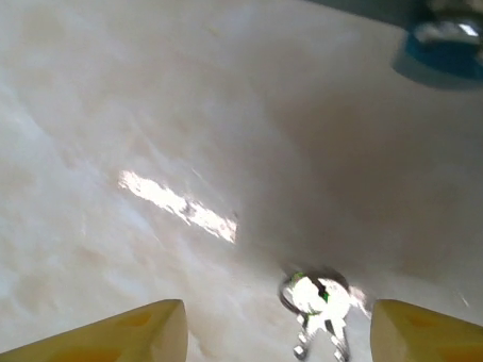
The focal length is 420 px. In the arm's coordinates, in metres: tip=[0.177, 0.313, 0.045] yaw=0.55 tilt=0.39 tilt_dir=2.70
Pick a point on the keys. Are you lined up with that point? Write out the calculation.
Keys: at (317, 312)
Spot straight below the gripper: (305, 261)
Offset right in the picture: about 0.004 m
Offset up in the picture: about -0.017 m
Picture right, in the arm's axes = (cos(yaw), sin(yaw)) = (cos(0.55), sin(0.55)) = (0.853, 0.523)
Picture up, in the arm's axes = (-sin(yaw), cos(yaw)) = (-0.523, 0.853)
Move = offset right * picture right + offset up * picture up = 0.004 * (0.853, 0.523) + (-0.017) * (-0.523, 0.853) = (0.012, -0.012) m
New position = tip + move = (0.177, 0.313) + (0.012, -0.012) = (0.189, 0.301) m
Length of the move = sqrt(0.012^2 + (-0.012)^2) = 0.017 m
Lined up (within 0.02 m)? 0.017 < 0.02, so yes
